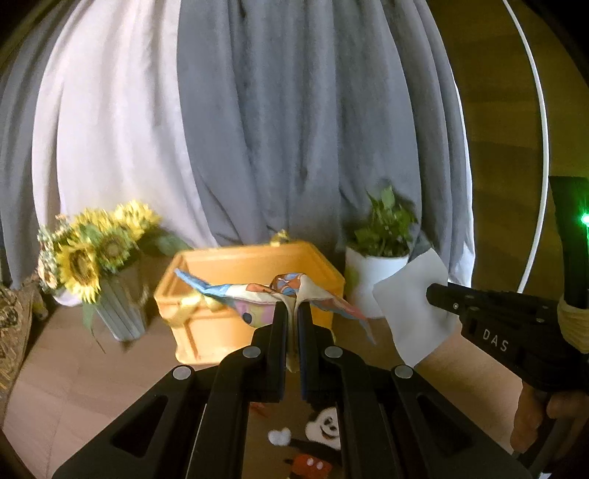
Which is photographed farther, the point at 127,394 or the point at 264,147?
the point at 264,147

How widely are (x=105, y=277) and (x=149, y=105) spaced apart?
0.346 meters

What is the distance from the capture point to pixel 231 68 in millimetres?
328

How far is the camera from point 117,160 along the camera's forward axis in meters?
0.366

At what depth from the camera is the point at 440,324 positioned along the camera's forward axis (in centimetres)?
16.1

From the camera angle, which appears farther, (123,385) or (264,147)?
(264,147)

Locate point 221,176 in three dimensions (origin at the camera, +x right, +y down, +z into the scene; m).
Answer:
(-0.146, -0.154, 0.437)

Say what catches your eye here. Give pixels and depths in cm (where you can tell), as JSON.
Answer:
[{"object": "orange bin", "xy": [258, 265], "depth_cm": 48.0}, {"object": "patterned cloth", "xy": [280, 295]}]

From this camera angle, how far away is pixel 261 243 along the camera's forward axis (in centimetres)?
52.5

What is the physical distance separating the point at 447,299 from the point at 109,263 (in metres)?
0.410

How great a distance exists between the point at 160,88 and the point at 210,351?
0.562m

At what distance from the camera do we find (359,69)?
390 mm

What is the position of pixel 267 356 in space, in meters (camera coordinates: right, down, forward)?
(-0.009, 0.040, 0.079)

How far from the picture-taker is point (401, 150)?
1.404 feet

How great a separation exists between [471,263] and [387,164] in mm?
348

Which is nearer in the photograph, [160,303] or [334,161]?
[160,303]

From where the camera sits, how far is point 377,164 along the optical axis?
46.1 centimetres

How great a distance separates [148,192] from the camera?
40.7 cm
